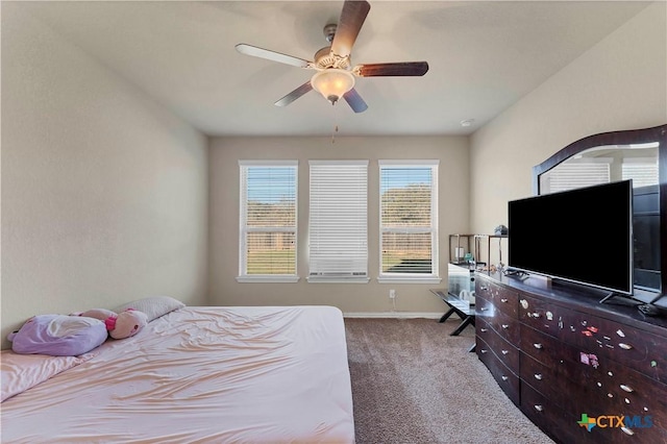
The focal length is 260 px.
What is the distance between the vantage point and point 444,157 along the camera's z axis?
397cm

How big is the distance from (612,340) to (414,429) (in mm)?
1268

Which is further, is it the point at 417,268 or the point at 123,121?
the point at 417,268

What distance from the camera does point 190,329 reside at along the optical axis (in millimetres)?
2074

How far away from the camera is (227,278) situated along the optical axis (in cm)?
403

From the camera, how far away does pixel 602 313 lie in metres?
1.37

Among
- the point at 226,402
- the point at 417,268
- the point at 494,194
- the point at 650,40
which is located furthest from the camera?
the point at 417,268

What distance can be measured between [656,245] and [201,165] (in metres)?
4.55

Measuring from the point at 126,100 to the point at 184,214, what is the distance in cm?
142

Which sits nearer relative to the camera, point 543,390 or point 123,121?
point 543,390

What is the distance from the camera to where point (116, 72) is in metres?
2.33

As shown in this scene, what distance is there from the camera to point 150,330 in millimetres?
2057

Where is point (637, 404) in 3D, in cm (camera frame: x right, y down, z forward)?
(142, 85, 122)

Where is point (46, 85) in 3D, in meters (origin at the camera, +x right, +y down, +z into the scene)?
(-1.97, -0.93, 1.79)

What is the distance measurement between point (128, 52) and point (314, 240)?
9.37ft

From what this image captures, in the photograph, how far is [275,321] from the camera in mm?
2285

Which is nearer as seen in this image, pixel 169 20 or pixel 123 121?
pixel 169 20

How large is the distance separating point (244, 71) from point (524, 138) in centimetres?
285

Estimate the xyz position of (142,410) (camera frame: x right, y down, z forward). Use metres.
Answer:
(-0.84, 0.82, 1.15)

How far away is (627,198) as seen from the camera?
4.72 feet

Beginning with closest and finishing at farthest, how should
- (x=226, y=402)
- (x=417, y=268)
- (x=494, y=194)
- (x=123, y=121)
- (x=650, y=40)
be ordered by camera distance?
(x=226, y=402)
(x=650, y=40)
(x=123, y=121)
(x=494, y=194)
(x=417, y=268)

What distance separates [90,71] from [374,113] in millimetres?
2659

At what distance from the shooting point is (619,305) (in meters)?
1.42
